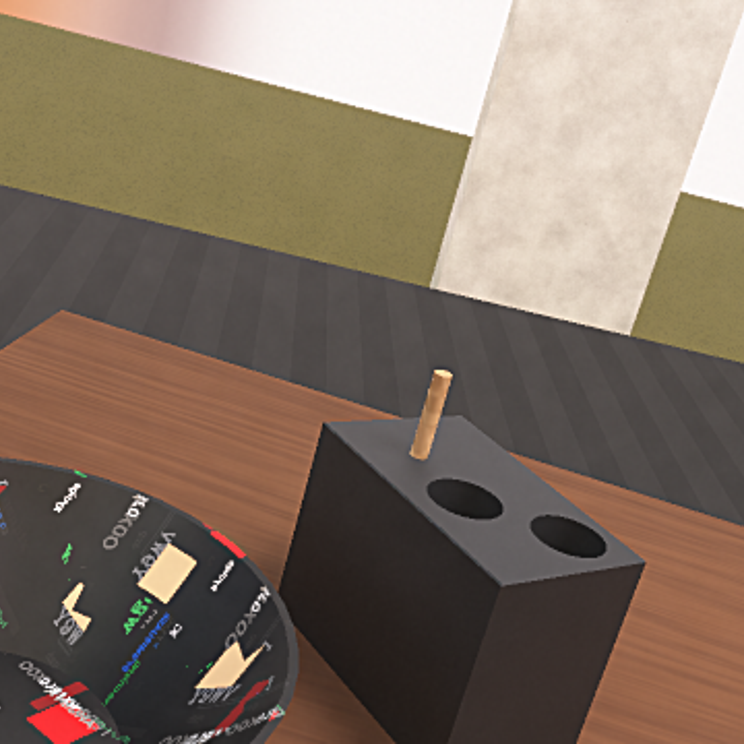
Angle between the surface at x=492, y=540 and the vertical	90°
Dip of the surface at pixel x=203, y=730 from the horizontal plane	48°
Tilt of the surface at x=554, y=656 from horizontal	90°
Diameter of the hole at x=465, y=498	24 mm
